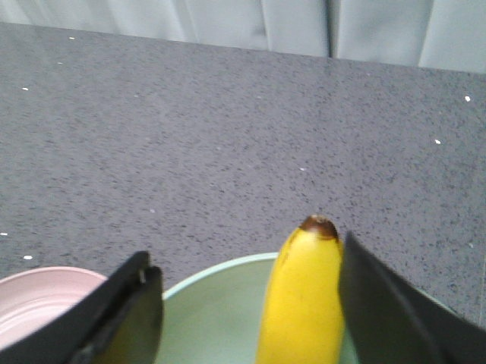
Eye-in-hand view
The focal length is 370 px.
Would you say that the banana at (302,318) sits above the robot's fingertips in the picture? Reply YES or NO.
NO
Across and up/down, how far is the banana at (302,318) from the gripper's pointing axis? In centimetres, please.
Right by 2.3 cm, down by 4.5 cm
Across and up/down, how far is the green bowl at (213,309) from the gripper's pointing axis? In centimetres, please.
Left by 1.8 cm, down by 6.9 cm
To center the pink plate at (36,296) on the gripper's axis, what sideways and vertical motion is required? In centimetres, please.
Left by 16.3 cm, down by 12.1 cm
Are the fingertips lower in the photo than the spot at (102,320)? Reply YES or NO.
NO
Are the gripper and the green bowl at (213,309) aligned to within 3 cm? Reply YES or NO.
NO
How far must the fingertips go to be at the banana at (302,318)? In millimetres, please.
About 60 mm
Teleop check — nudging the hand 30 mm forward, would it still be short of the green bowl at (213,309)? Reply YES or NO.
YES
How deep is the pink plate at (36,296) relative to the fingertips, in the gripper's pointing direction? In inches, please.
About 5.6 in
